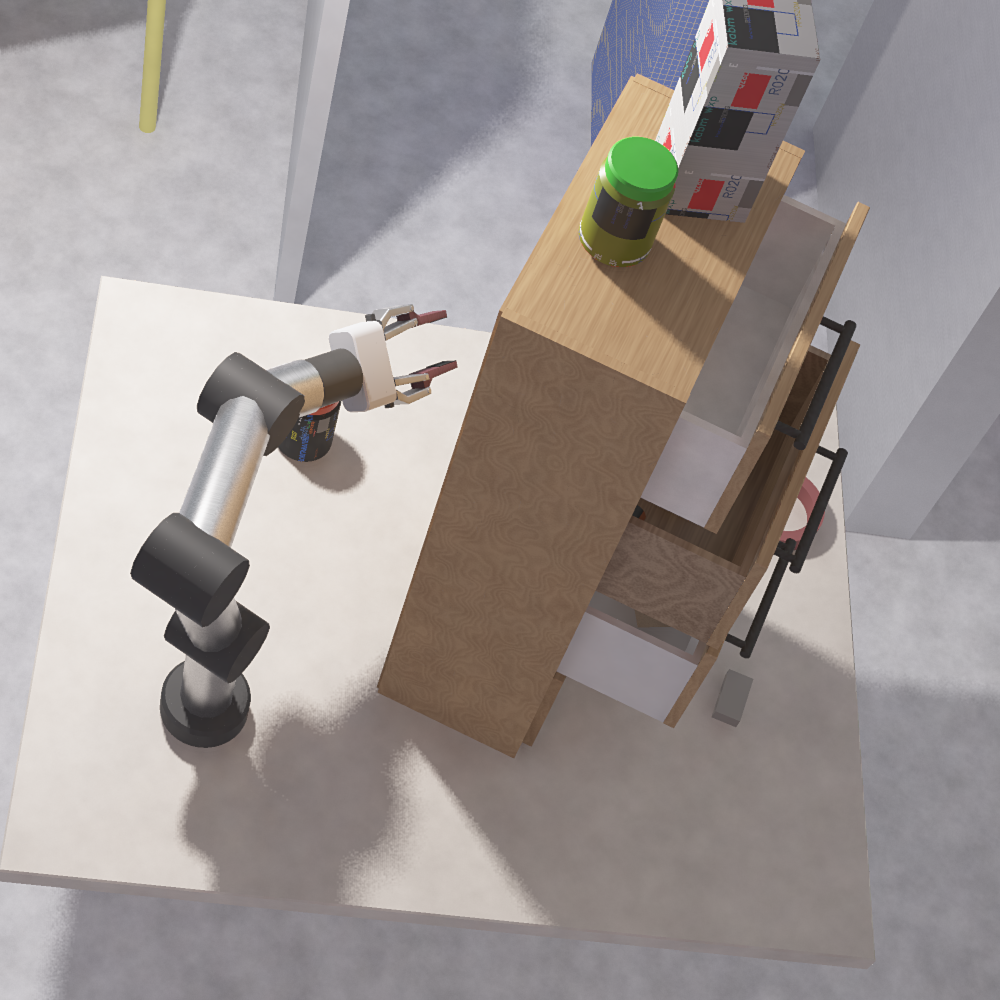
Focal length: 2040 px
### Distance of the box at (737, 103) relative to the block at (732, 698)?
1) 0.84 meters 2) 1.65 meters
1) 0.84 meters

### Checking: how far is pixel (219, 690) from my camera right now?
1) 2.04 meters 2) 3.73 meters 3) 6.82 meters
1) 2.04 meters

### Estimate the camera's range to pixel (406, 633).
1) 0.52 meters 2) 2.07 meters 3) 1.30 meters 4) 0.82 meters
2) 2.07 meters

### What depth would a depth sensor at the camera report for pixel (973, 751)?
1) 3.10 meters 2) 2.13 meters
1) 3.10 meters

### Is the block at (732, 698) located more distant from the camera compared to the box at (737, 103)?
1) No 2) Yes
2) Yes

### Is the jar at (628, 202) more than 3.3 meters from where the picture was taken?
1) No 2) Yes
1) No

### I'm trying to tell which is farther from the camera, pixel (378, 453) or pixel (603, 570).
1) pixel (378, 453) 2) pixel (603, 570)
1) pixel (378, 453)

